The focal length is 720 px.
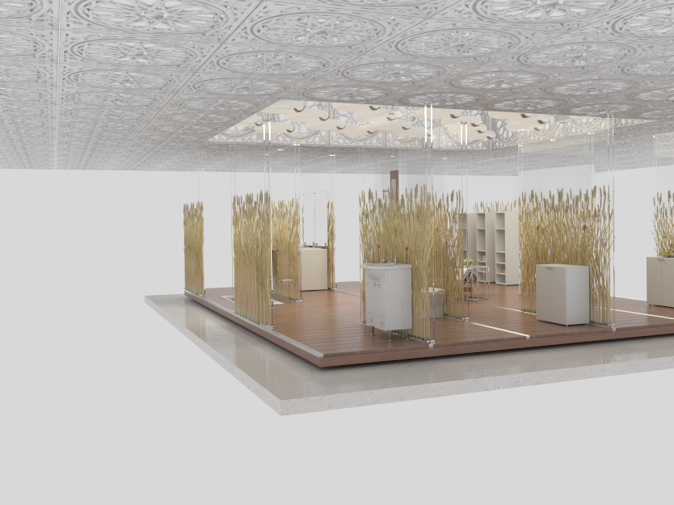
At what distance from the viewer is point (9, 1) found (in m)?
4.68

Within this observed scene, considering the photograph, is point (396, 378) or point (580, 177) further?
point (580, 177)

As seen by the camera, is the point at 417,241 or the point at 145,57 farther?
the point at 417,241

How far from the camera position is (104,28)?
5.36 m

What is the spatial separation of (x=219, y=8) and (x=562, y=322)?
5923 mm

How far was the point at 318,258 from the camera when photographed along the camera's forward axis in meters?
13.8

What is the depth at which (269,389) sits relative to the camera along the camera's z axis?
6.46 metres

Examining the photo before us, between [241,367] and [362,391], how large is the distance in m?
1.66

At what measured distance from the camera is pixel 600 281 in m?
8.71

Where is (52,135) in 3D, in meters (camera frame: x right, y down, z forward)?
(-4.63, -1.91, 11.73)

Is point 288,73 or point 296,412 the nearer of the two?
point 296,412

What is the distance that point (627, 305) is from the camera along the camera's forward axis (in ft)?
35.2

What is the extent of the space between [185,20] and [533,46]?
114 inches

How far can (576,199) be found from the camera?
29.7 feet

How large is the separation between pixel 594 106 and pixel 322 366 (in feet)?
16.8

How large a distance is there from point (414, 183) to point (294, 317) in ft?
10.1

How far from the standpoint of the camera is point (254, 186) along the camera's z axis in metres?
9.23

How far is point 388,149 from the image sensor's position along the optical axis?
330 inches

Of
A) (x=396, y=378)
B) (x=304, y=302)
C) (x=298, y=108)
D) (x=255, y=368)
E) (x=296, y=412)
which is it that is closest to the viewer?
(x=296, y=412)

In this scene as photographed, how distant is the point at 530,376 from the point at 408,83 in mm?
3283

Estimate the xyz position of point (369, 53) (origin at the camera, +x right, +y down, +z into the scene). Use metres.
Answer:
(0.29, -1.74, 6.23)

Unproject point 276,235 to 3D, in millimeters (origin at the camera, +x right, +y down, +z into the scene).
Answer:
(-1066, -302, 12725)

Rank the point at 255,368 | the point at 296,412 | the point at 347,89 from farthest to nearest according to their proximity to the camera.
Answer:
the point at 347,89 > the point at 255,368 > the point at 296,412
